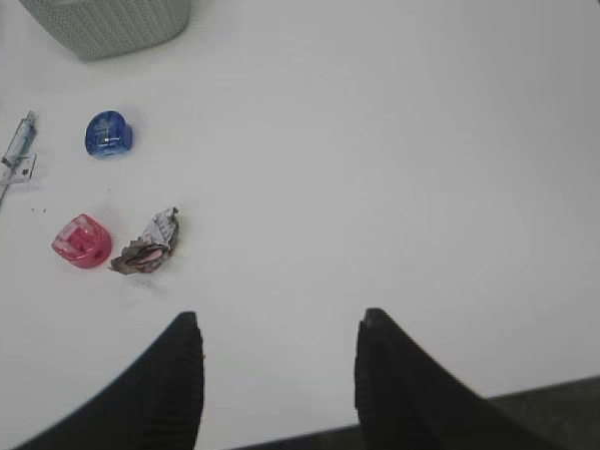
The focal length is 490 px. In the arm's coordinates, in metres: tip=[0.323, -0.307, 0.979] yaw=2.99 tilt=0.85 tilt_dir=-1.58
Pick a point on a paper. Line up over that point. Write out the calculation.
Paper: pixel (146, 253)
Spot straight below the gripper: (323, 394)
Offset right in the picture: about -0.124 m
Offset up in the picture: about 0.099 m
Picture right, in the arm's axes = (cos(yaw), sin(yaw)) = (cos(2.99), sin(2.99)) = (-0.989, 0.151)
Picture up, in the arm's axes = (-sin(yaw), cos(yaw)) = (-0.151, -0.989)
Move = offset right * picture right + offset up * picture up = -0.124 * (-0.989, 0.151) + 0.099 * (-0.151, -0.989) = (0.108, -0.117) m
Target = tip + move = (0.323, -0.307) + (0.108, -0.117) = (0.431, -0.424) m
Distance to move = sqrt(0.108^2 + (-0.117)^2) = 0.159 m
Already lined up (within 0.02 m)? 0.159 >= 0.02, so no
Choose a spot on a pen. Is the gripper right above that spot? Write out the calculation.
Pen: pixel (24, 135)
Spot straight below the gripper: (323, 394)
Offset right in the picture: about -0.264 m
Offset up in the picture: about 0.232 m
Picture right, in the arm's axes = (cos(yaw), sin(yaw)) = (cos(2.99), sin(2.99)) = (-0.989, 0.151)
Picture up, in the arm's axes = (-sin(yaw), cos(yaw)) = (-0.151, -0.989)
Move = offset right * picture right + offset up * picture up = -0.264 * (-0.989, 0.151) + 0.232 * (-0.151, -0.989) = (0.226, -0.269) m
Target = tip + move = (0.323, -0.307) + (0.226, -0.269) = (0.549, -0.576) m
Distance to move = sqrt(0.226^2 + (-0.269)^2) = 0.351 m
Lined up (within 0.02 m)? 0.351 >= 0.02, so no
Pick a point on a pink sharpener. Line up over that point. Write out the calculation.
Pink sharpener: pixel (82, 243)
Spot straight below the gripper: (323, 394)
Offset right in the picture: about -0.180 m
Offset up in the picture: about 0.114 m
Picture right, in the arm's axes = (cos(yaw), sin(yaw)) = (cos(2.99), sin(2.99)) = (-0.989, 0.151)
Picture up, in the arm's axes = (-sin(yaw), cos(yaw)) = (-0.151, -0.989)
Move = offset right * picture right + offset up * picture up = -0.180 * (-0.989, 0.151) + 0.114 * (-0.151, -0.989) = (0.161, -0.140) m
Target = tip + move = (0.323, -0.307) + (0.161, -0.140) = (0.484, -0.447) m
Distance to move = sqrt(0.161^2 + (-0.140)^2) = 0.213 m
Already lined up (within 0.02 m)? 0.213 >= 0.02, so no
